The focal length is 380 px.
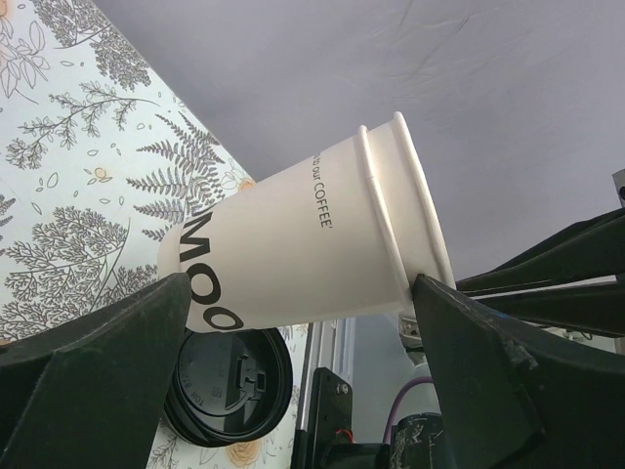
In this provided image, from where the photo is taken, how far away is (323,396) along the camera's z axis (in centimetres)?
38.5

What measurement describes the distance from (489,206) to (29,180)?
1.456 feet

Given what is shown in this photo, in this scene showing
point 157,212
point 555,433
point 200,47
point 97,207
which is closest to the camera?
point 555,433

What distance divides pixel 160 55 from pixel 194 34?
0.119 feet

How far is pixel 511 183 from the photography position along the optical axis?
16.60 inches

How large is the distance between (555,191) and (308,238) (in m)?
0.392

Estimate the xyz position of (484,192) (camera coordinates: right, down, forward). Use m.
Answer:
(0.206, -0.052, 0.437)

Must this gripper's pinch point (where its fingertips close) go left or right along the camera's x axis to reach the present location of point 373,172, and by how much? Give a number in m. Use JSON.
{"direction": "right", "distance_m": 0.026}

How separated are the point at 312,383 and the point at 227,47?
1.083 feet

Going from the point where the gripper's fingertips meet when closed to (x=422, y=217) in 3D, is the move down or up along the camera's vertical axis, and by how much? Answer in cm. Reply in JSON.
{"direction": "up", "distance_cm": 2.5}

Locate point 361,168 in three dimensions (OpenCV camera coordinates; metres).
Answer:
(0.021, -0.026, 0.144)

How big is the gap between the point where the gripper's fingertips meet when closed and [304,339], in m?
0.263

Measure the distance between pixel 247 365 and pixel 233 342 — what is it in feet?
0.064

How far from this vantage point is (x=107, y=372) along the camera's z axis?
8.9 cm

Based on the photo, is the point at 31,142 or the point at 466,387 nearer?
the point at 466,387

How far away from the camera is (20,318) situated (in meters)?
0.190

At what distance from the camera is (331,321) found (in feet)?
1.509

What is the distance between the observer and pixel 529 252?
6.57 inches

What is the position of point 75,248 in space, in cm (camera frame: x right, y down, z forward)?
(-13.5, 0.6, 22.3)

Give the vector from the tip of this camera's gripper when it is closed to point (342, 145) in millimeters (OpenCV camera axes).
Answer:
(17, -57, 11)

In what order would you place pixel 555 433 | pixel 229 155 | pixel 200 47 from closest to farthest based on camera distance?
1. pixel 555 433
2. pixel 200 47
3. pixel 229 155

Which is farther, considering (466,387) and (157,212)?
(157,212)

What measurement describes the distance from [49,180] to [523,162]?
42.1 centimetres

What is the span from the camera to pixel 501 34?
1.018ft

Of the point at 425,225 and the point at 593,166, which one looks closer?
the point at 425,225

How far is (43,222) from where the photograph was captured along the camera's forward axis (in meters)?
0.212

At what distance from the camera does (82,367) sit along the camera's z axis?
7.8 cm
